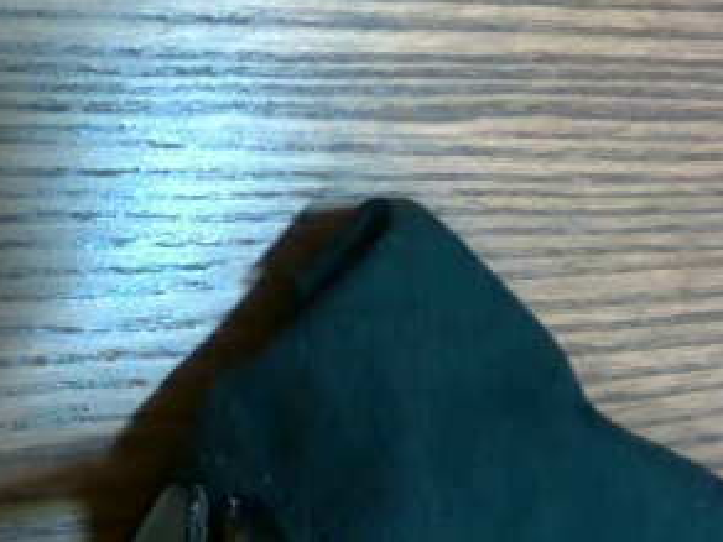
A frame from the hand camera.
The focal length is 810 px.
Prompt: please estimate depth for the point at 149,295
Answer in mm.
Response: 110 millimetres.

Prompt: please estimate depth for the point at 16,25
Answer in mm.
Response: 100 millimetres.

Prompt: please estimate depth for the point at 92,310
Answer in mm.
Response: 107 millimetres.

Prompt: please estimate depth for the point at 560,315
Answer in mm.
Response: 142 millimetres.

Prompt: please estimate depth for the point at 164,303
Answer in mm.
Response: 111 millimetres.

